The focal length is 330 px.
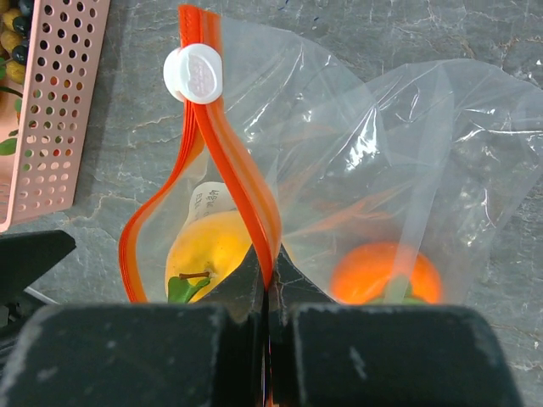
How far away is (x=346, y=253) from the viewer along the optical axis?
29.9 centimetres

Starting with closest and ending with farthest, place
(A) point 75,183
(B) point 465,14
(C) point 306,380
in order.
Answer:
(C) point 306,380
(B) point 465,14
(A) point 75,183

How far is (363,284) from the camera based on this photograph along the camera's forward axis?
0.269m

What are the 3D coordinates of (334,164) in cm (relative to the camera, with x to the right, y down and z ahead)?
(5.7, -3.6, 29.8)

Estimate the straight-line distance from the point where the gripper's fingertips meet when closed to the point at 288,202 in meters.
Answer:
0.166

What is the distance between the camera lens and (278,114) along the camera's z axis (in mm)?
308

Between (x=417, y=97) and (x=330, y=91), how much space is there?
7.3 centimetres

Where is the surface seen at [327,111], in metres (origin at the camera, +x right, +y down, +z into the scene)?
(0.050, -0.083, 0.294)

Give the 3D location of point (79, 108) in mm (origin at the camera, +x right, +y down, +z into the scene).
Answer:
(-212, -106, 362)

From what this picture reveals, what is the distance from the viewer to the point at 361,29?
28.0 centimetres

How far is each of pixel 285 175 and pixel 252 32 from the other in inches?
5.39

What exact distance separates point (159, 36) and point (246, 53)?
0.101 m

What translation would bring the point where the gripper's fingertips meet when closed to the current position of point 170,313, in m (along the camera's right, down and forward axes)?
(-0.009, -0.006, -0.115)

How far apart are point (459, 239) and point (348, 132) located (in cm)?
13.2

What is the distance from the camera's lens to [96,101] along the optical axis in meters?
0.373

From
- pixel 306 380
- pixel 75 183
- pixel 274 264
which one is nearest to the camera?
pixel 306 380

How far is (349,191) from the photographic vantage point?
11.71 inches

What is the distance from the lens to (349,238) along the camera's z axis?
29.8 centimetres

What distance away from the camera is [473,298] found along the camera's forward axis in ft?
0.938

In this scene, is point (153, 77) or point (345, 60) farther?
point (153, 77)

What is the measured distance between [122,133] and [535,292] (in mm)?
426

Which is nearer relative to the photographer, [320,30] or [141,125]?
[320,30]

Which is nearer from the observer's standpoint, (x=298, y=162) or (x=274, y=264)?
(x=274, y=264)

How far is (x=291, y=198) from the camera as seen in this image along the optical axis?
12.32 inches

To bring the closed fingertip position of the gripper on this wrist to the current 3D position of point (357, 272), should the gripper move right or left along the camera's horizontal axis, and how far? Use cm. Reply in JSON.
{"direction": "right", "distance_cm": 7.5}

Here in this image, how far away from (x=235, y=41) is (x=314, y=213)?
17.8 centimetres

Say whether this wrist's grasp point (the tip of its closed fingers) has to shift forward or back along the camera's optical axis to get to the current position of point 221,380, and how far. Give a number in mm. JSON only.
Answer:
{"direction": "back", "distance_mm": 111}
